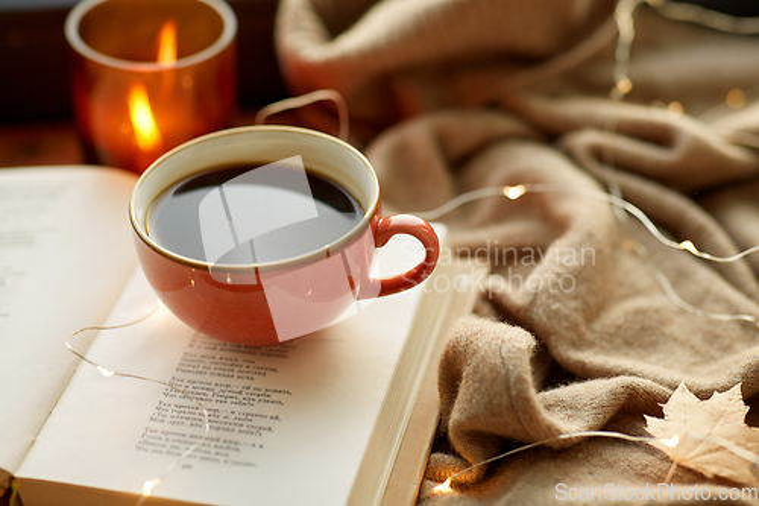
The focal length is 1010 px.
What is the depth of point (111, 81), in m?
0.524
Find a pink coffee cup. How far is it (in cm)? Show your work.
Position in the image: (275, 281)
Edges: (135, 242), (436, 245)
Span in the image = sqrt((436 - 135)^2 + (245 - 242)^2) = 301 px
Physical span: about 12.3 cm
Depth = focal length * physical span / span in the image = 1010 * 12.3 / 301 = 41.3 cm
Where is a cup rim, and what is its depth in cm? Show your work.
Position in the image: (266, 265)
Edges: (129, 210), (378, 198)
Span in the image = sqrt((378 - 129)^2 + (210 - 198)^2) = 249 px
Physical span: about 9.8 cm
Depth = focal length * physical span / span in the image = 1010 * 9.8 / 249 = 39.8 cm
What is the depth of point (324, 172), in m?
0.460
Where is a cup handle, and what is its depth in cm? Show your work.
Position in the image: (413, 272)
Edges: (383, 295), (419, 218)
Span in the image = sqrt((419 - 383)^2 + (295 - 218)^2) = 85 px
Physical span: about 3.6 cm
Depth = focal length * physical span / span in the image = 1010 * 3.6 / 85 = 42.8 cm
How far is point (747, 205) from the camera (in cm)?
53.0
